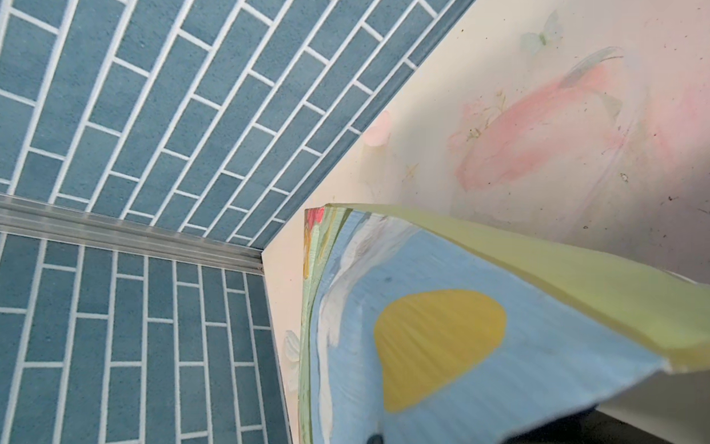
The point at (677, 233) sits 26 cm from the camera.
The estimated depth of the point at (341, 74) from the camera is 52 cm.
Of the point at (278, 395) and the point at (190, 433), the one nearer the lens is the point at (190, 433).
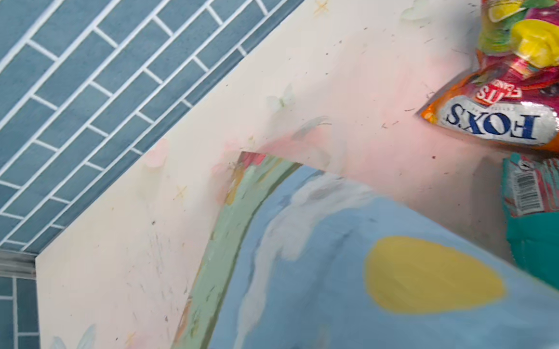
The point at (105, 96) sits 48 cm from the camera.
The estimated depth of the point at (7, 221) from the camera is 55 cm.
Of the point at (267, 11) and the point at (532, 159), the one nearer the lens is the point at (532, 159).
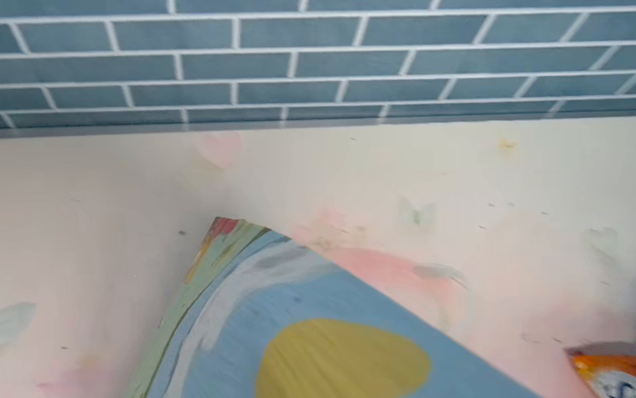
The point at (1, 91) sits 45 cm from the camera.
The estimated depth of the point at (602, 276) from the camera is 52 cm.
Of the point at (158, 39) and the point at (458, 121), the one nearer the lens is the point at (158, 39).
